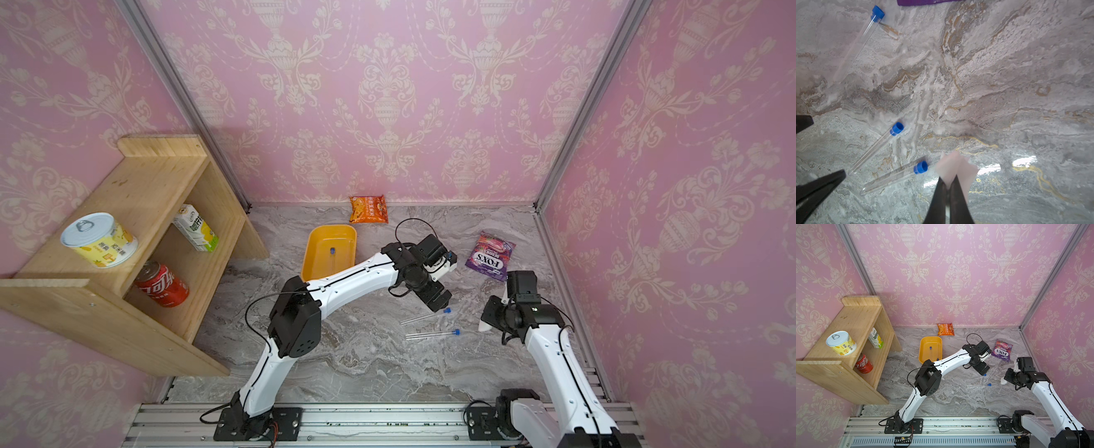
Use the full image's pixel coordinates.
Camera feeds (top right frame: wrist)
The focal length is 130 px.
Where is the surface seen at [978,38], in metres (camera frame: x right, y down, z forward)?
(0.045, -0.092, 0.166)

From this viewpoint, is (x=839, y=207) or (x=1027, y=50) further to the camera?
(x=839, y=207)

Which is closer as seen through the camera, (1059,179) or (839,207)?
(1059,179)

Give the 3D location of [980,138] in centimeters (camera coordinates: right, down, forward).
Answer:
(5.0, 3.4, 17.7)

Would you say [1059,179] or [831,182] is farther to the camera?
[1059,179]

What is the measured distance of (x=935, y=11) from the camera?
18.2 centimetres

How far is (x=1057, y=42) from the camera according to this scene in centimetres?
14.0

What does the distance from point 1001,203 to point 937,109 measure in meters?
0.15

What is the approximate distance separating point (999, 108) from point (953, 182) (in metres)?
0.12

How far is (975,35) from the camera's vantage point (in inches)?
6.58

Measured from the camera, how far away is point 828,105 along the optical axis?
0.28 m

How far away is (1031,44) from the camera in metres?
0.15

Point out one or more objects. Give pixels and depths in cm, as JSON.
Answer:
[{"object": "white wipe", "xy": [956, 166], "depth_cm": 8.9}]

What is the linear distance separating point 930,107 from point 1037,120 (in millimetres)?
144

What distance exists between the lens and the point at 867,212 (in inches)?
10.38

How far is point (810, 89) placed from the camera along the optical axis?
29.0 cm

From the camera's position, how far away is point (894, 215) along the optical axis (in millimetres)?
240

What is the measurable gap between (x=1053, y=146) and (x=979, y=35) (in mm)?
160
